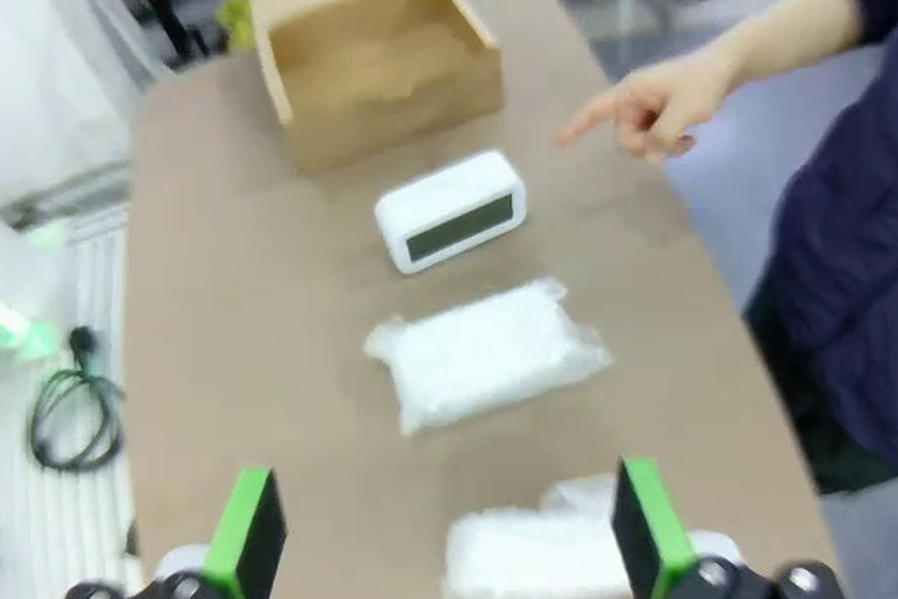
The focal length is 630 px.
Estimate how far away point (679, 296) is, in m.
0.560
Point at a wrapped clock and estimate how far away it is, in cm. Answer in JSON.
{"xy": [485, 352], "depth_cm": 50.0}
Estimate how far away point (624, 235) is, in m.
0.596
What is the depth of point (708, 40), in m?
1.992
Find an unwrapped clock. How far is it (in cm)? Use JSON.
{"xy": [450, 211], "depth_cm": 54.6}
